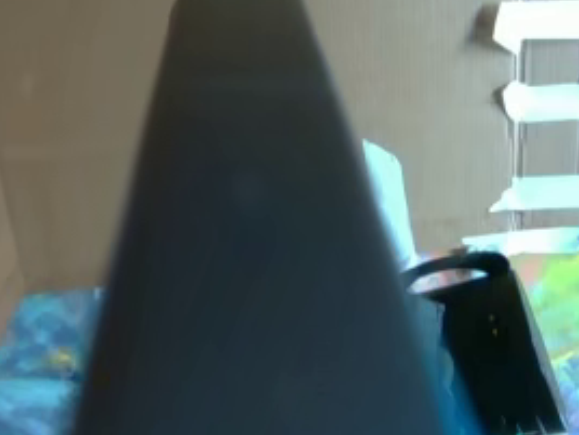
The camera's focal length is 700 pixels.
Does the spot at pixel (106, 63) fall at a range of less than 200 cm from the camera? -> yes
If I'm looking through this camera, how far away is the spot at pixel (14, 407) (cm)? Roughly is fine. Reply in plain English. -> Depth: 109 cm.
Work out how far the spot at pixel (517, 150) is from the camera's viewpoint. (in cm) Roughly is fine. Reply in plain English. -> It's roughly 106 cm from the lens.
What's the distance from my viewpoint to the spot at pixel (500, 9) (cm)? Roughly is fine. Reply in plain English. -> I'd say 99 cm.
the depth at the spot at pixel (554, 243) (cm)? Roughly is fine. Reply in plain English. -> Maybe 111 cm.
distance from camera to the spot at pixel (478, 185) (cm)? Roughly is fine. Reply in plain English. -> It's roughly 107 cm from the lens.
